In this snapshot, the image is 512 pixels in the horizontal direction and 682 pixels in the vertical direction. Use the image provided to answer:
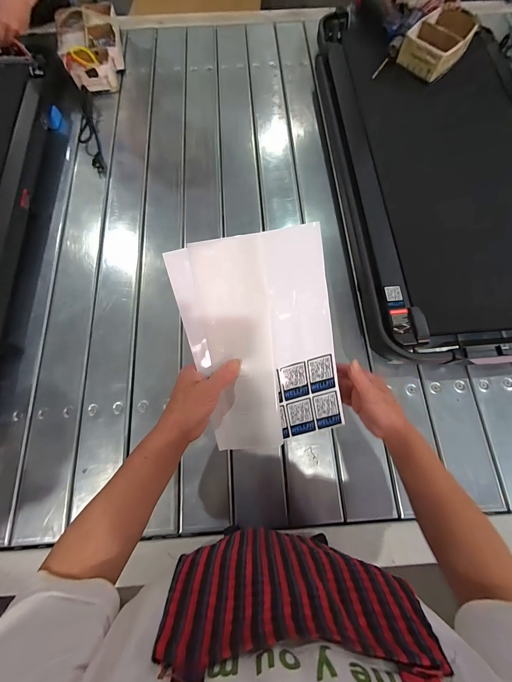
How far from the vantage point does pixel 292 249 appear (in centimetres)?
30.8

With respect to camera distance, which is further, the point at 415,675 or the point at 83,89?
the point at 83,89

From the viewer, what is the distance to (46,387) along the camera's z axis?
59.6cm

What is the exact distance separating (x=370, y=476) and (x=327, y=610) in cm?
37.6

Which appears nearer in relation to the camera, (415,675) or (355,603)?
(415,675)

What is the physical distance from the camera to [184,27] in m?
1.03

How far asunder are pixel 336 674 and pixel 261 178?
88.6 cm

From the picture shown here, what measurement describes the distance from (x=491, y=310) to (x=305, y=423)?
64.4cm

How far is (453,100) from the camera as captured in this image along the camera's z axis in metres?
0.76

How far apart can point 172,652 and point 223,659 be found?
0.03m

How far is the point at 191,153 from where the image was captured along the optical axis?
2.658ft

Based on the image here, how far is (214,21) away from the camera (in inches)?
40.66

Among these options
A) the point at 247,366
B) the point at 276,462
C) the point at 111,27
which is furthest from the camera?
the point at 111,27

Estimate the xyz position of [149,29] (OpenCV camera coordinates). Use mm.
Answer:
(-375, -1102, 1002)

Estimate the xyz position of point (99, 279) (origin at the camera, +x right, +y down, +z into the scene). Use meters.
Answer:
(-0.374, -0.148, 0.680)

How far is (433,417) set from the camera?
57.1cm

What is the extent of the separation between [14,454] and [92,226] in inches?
21.66

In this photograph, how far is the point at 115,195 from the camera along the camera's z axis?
764 mm

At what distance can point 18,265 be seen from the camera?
0.66 metres

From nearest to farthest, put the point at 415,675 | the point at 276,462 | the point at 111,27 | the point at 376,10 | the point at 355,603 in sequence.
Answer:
the point at 415,675
the point at 355,603
the point at 276,462
the point at 376,10
the point at 111,27

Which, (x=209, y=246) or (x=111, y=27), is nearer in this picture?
(x=209, y=246)

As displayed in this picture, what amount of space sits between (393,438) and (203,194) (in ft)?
2.39

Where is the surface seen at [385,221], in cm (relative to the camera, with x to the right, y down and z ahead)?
(28.6, -26.4, 62.4)
